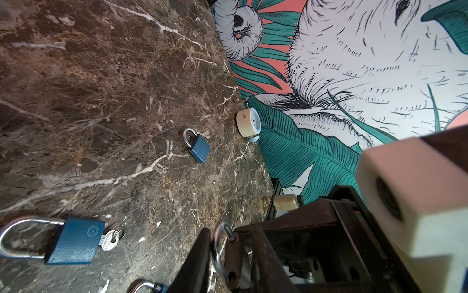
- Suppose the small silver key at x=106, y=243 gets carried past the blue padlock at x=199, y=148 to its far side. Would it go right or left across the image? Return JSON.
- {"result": "right"}
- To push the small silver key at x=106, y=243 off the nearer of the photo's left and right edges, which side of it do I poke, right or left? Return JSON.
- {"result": "right"}
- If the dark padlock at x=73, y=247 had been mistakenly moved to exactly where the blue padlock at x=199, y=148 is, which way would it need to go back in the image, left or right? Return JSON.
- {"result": "left"}
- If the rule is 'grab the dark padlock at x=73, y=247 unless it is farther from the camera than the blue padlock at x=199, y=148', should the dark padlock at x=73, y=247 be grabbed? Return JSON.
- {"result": "yes"}
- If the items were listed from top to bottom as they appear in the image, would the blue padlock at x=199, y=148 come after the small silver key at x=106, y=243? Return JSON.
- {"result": "no"}
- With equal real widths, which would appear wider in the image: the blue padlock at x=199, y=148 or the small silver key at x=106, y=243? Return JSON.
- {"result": "the small silver key"}
